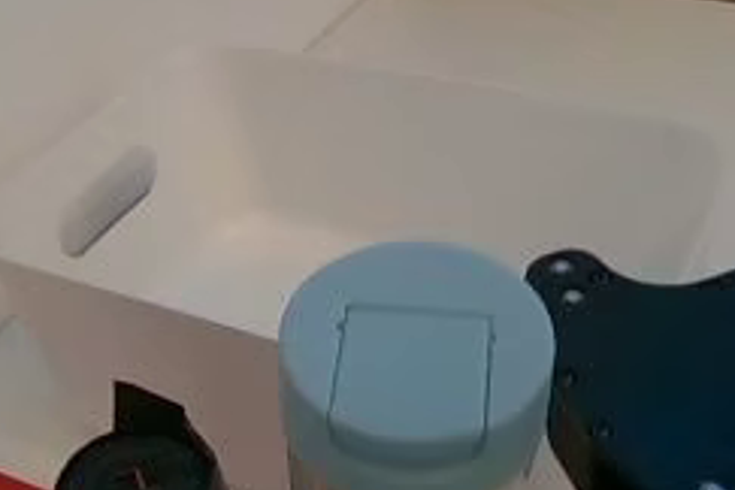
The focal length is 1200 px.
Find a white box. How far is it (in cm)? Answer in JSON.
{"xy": [149, 243], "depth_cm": 63.4}
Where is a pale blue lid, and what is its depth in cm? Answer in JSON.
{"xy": [418, 346], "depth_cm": 21.2}
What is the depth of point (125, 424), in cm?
36.4
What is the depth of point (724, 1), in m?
0.867
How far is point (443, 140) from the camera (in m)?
0.599
